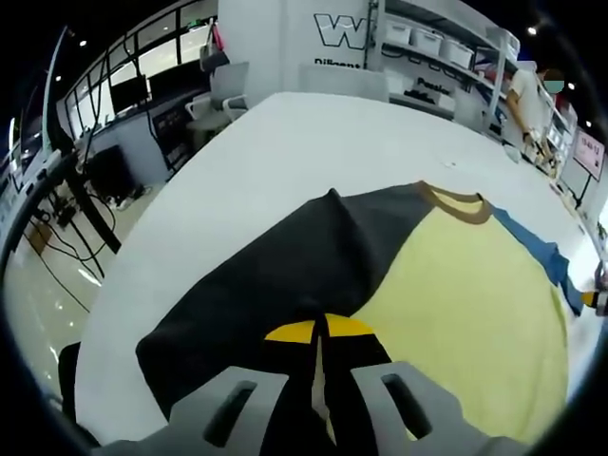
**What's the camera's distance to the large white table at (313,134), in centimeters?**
34.6

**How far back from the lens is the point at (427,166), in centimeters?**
29.0

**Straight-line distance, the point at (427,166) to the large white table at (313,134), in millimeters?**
215

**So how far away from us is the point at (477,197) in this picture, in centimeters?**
23.6

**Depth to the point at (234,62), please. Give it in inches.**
58.9

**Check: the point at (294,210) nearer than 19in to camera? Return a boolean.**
True

